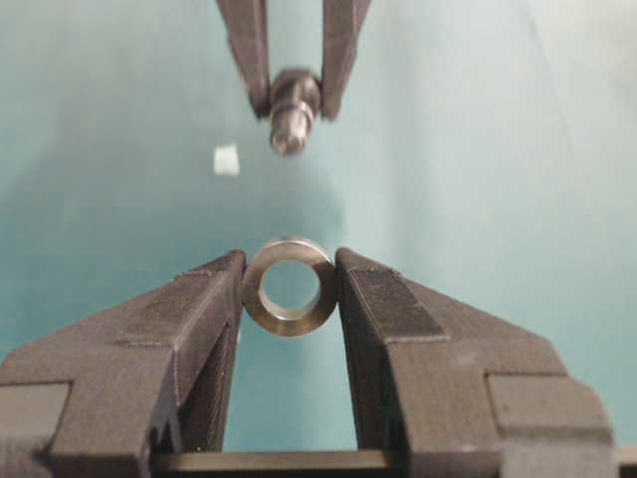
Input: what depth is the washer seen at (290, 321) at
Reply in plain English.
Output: It's roughly 16.0 cm from the lens.
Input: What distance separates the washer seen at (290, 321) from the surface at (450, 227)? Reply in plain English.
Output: ~13.1 cm
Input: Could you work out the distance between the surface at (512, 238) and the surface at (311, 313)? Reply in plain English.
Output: Around 14.2 cm, point to point.
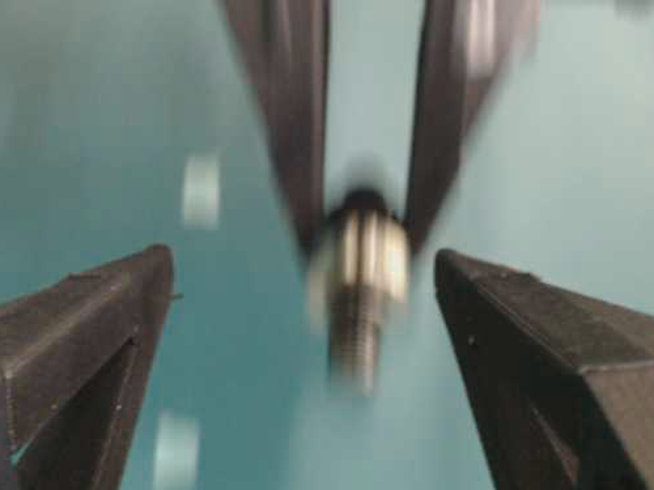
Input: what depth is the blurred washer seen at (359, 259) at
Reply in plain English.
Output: It's roughly 16.1 cm from the lens.
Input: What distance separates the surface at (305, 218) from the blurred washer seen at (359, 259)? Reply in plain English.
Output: ~2.5 cm
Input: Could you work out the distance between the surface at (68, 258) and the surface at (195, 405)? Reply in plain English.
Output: Around 5.6 cm, point to point.
